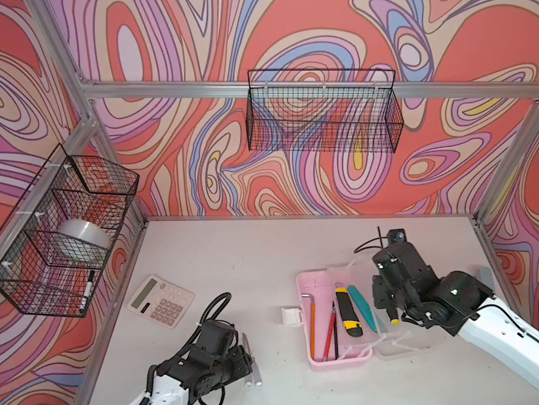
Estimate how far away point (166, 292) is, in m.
1.015
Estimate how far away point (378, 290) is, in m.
0.675
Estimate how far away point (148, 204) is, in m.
1.234
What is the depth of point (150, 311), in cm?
97.6
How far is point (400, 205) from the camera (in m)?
1.249
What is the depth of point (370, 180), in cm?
118.3
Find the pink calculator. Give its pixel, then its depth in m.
(158, 299), 0.999 m
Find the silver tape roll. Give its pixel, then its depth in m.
(80, 233), 0.750 m
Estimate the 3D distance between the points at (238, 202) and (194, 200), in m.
0.152
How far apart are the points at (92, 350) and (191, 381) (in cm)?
55.9
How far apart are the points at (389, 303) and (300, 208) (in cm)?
65.6
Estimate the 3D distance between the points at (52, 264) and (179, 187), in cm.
49.7
